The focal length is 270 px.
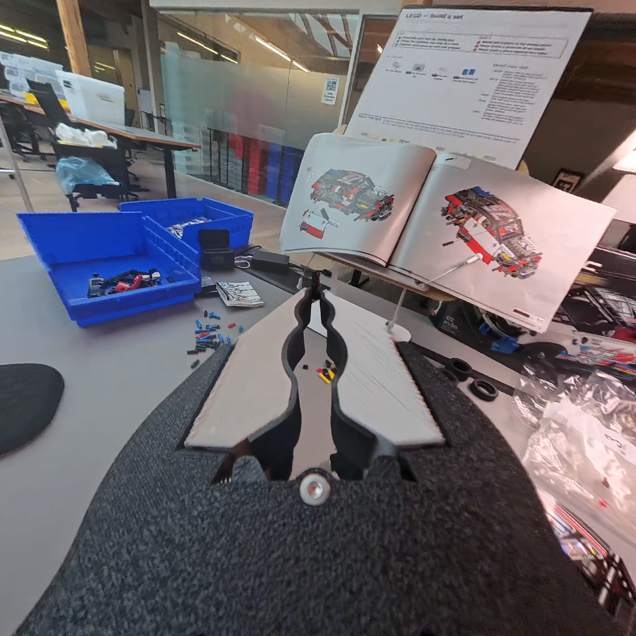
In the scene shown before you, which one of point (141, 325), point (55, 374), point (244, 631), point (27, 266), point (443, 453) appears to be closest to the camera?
point (244, 631)

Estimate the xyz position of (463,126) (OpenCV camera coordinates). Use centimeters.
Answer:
(22.5, -29.6, 41.2)

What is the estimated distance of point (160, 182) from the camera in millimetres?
4502

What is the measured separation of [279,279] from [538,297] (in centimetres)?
54.0

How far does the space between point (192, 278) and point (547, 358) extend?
0.70 metres

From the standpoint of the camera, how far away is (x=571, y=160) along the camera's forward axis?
267.8 centimetres

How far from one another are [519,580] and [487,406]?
1.613 feet

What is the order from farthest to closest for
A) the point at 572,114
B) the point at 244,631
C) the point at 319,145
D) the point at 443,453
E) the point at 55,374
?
the point at 572,114 → the point at 319,145 → the point at 55,374 → the point at 443,453 → the point at 244,631

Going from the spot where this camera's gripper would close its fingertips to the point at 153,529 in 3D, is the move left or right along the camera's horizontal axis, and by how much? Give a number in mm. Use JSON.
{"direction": "left", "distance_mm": 28}

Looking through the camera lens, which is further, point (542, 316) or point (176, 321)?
point (176, 321)

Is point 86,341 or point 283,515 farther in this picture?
point 86,341

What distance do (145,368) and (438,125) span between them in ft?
1.91

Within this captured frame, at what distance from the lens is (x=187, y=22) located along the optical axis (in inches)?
169.72

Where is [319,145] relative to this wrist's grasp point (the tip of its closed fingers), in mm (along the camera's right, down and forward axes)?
(3, -311, 350)

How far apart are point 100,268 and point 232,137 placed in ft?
17.29

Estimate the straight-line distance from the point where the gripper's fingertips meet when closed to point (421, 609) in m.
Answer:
0.13

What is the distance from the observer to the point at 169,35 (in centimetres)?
457.3

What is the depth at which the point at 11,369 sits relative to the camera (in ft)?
1.06

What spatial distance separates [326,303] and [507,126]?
473 mm

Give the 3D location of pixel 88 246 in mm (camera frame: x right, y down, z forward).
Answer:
(-512, -159, 595)

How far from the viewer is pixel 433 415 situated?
2.77 inches

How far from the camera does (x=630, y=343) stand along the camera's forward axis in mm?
423

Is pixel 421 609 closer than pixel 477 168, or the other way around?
pixel 421 609

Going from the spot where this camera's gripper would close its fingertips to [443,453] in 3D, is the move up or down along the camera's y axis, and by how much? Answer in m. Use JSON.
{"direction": "down", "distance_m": 0.046}

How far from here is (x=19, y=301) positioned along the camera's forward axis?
452 millimetres

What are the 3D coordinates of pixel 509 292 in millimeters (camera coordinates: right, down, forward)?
(285, -37, 398)

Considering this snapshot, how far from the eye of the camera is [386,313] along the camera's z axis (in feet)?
2.18
